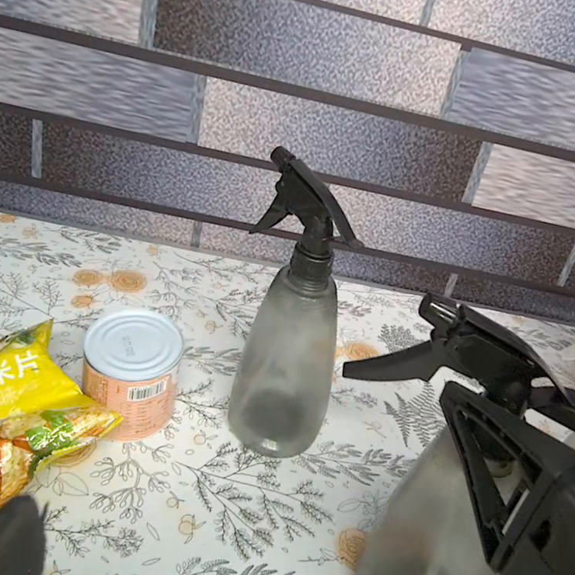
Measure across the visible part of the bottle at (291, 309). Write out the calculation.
True size ≈ 20.7 cm
Edges: (262, 453), (318, 178)
Apparent size = √((318 - 262)² + (453 - 178)²) = 281 px
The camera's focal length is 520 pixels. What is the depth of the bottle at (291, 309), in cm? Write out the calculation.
Distance from the camera = focal length · true size / apparent size = 520 · 20.7 / 281 = 38.3 cm
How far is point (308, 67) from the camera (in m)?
0.61
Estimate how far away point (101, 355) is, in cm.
38.5
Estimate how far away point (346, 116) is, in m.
0.63
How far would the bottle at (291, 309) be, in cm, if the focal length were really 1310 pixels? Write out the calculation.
Distance from the camera = focal length · true size / apparent size = 1310 · 20.7 / 281 = 96.5 cm
